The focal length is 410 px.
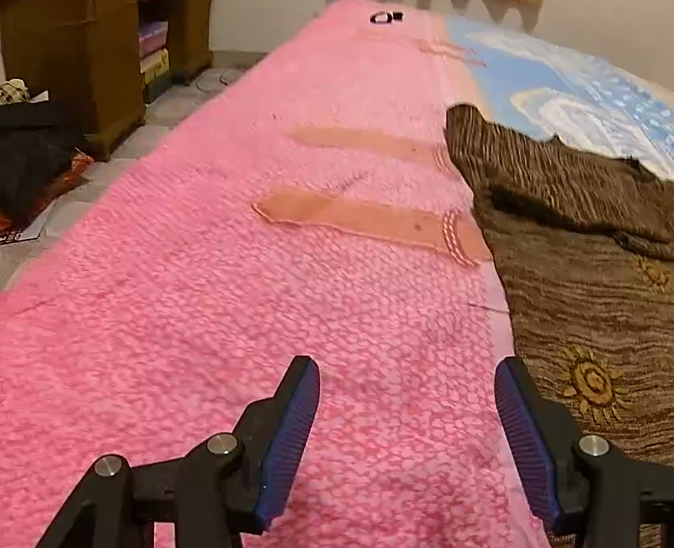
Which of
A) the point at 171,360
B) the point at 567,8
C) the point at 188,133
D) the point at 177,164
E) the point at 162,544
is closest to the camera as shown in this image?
the point at 162,544

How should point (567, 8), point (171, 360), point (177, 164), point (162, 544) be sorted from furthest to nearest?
point (567, 8) → point (177, 164) → point (171, 360) → point (162, 544)

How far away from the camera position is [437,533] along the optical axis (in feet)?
0.487

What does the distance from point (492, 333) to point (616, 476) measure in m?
0.178

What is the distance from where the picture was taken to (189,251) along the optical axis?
245 millimetres

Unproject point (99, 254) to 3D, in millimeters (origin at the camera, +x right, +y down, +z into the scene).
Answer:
(-159, -11, 236)

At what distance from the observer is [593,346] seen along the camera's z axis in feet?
0.740

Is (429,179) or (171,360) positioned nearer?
(171,360)

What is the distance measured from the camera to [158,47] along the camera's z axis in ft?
5.319

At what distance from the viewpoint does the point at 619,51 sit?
67.60 inches

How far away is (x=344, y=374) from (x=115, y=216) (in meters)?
0.201

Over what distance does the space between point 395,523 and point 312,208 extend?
20.9 centimetres

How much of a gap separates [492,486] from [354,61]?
600 mm

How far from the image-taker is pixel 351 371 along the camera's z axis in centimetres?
20.1

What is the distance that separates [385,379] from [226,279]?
10.7 centimetres

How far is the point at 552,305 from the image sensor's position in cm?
24.6

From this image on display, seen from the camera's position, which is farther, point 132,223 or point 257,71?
point 257,71

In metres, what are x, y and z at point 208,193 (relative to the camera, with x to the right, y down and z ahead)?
(-0.098, -0.059, 0.290)

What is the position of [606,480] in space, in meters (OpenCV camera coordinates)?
(0.048, 0.040, 0.056)

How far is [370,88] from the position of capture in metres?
0.484

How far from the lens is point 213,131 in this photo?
367 mm

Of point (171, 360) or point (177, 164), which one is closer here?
point (171, 360)

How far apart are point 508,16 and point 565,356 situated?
90.75 inches
